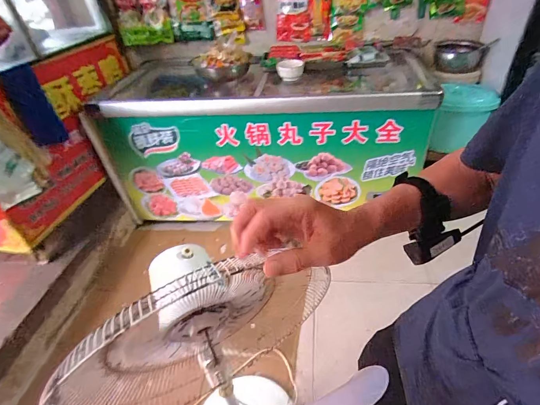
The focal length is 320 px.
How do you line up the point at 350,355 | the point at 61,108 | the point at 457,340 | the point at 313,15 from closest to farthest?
the point at 457,340 < the point at 350,355 < the point at 61,108 < the point at 313,15

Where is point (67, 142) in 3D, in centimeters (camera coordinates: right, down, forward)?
(-99.3, -29.7, 162.3)

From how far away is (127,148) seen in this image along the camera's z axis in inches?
66.79

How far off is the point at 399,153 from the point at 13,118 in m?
1.669

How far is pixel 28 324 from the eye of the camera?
1396mm

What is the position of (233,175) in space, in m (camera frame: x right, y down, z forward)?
(-0.190, -0.145, 1.711)

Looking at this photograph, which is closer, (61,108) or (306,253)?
(306,253)

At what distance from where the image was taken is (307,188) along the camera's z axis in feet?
5.610

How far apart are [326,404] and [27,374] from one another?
1421mm

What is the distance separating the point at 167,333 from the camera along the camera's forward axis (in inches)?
19.32

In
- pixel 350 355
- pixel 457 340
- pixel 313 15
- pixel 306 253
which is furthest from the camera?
pixel 313 15

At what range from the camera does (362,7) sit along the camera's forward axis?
1.623 meters

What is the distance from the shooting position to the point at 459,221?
0.412 meters

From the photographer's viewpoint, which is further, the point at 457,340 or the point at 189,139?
the point at 189,139

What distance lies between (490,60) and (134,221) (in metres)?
2.145

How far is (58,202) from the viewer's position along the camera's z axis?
1486mm

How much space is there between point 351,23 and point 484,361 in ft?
5.826

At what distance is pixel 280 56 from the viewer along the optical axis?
1.725m

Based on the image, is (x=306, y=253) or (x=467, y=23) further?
(x=467, y=23)

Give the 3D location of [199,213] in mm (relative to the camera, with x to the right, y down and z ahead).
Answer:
(-410, 64, 1905)

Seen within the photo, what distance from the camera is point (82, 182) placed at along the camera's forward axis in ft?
5.247

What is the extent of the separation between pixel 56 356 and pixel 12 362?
0.462 ft

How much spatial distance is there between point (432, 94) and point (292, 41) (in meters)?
0.876
